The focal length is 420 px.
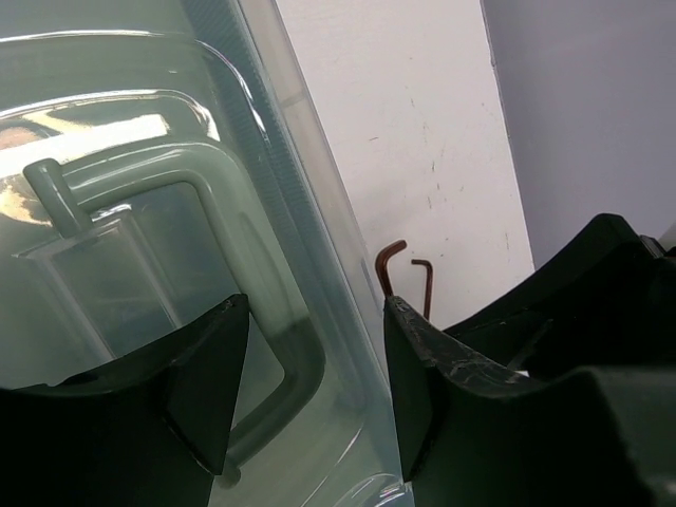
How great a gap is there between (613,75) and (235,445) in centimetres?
60.7

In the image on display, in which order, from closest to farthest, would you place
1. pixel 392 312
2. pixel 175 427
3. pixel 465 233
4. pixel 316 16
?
1. pixel 175 427
2. pixel 392 312
3. pixel 316 16
4. pixel 465 233

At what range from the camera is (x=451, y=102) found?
1.694ft

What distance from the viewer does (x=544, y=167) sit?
0.626 m

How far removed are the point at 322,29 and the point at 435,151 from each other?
19.4 centimetres

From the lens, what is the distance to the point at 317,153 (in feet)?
1.341

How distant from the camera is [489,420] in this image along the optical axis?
49 mm

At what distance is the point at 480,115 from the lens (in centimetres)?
55.0

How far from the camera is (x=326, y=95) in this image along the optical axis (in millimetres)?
410

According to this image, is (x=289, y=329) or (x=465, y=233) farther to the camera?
(x=465, y=233)

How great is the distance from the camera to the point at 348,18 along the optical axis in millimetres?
419

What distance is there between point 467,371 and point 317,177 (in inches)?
13.73

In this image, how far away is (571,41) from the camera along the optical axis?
0.528m

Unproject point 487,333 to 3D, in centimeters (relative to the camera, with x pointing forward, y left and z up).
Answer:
(20.5, -7.8, -3.8)

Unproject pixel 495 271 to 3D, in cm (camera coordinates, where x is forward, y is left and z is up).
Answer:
(59.0, -23.7, -2.1)

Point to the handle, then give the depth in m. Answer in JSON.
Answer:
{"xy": [136, 176], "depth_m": 0.131}

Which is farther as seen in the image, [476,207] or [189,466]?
[476,207]

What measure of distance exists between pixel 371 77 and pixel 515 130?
0.309 m
